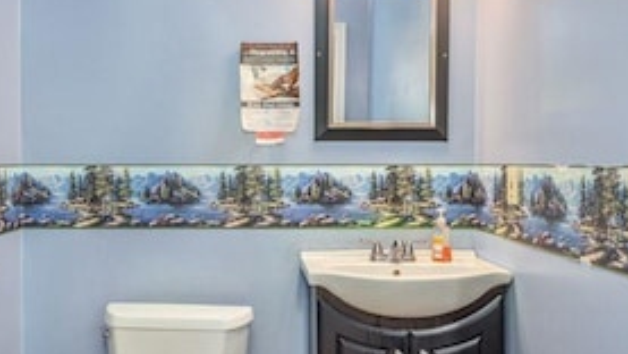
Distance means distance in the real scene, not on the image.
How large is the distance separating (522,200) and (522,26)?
0.53m

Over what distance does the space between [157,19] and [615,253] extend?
161 centimetres

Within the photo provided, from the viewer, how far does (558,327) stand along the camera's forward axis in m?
1.58

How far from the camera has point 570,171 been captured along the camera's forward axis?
1.56 meters

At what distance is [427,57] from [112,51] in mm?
1155

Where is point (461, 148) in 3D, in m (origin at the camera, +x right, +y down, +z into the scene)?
(0.53, -0.10, 2.19)

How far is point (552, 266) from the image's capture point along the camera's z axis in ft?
5.37

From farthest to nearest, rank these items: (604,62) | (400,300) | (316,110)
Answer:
(316,110), (400,300), (604,62)

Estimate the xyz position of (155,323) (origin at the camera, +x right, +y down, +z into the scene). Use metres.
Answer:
(-0.52, 0.48, 1.80)

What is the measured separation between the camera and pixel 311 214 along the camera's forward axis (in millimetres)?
2118

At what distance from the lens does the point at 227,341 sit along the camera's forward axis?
1.83 metres

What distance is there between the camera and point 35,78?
6.59 ft

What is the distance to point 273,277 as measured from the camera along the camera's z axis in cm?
210

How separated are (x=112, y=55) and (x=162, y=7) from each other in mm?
251

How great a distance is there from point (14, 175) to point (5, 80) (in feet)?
1.11

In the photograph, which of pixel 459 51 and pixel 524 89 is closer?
pixel 524 89

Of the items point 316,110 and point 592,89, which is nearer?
point 592,89

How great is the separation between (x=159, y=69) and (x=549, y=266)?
1430mm

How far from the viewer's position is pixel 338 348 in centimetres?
182

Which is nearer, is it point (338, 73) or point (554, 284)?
point (554, 284)

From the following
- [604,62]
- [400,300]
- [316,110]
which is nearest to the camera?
[604,62]

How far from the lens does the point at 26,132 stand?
2007mm

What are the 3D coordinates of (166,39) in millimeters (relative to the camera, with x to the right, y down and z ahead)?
(-548, -498, 2063)
